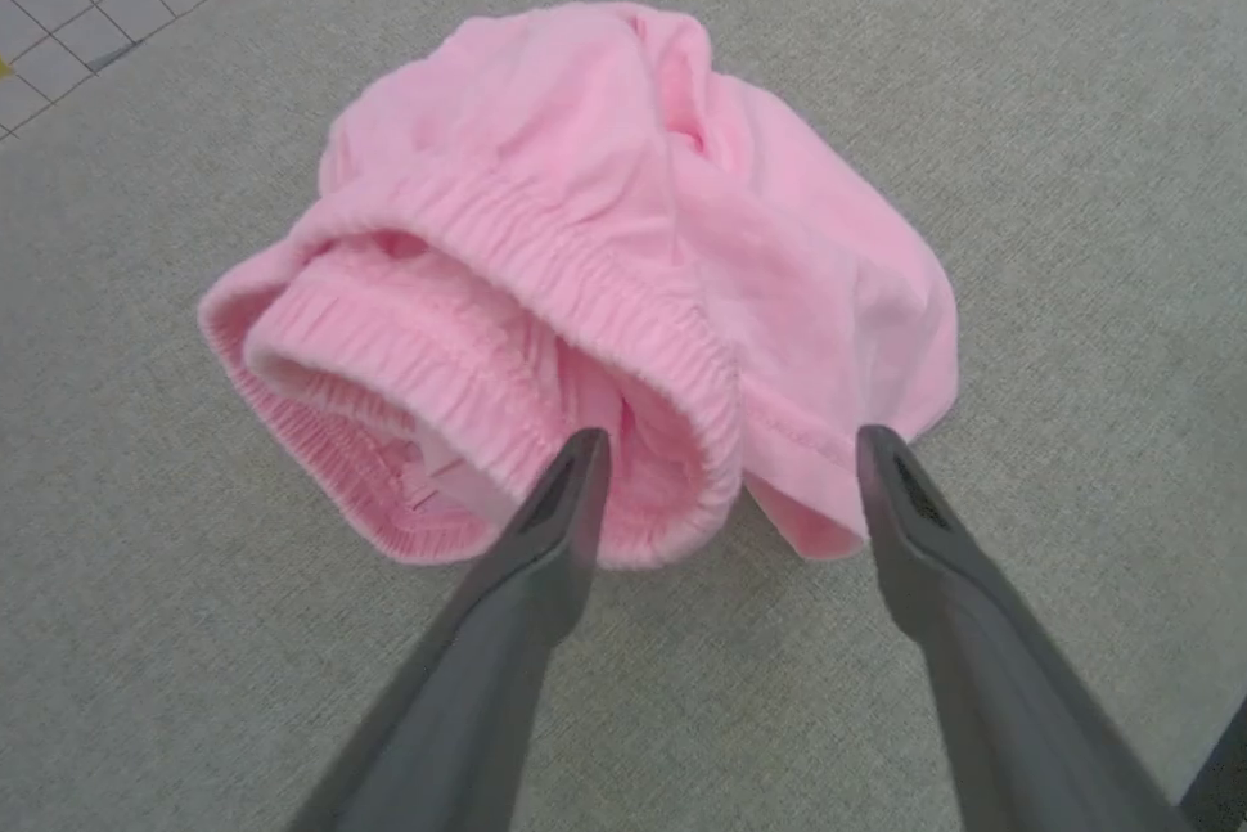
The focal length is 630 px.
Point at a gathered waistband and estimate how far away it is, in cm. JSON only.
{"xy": [558, 282], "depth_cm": 10.0}
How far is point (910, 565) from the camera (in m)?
0.083
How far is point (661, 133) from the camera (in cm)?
11.7
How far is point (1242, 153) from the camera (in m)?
0.237
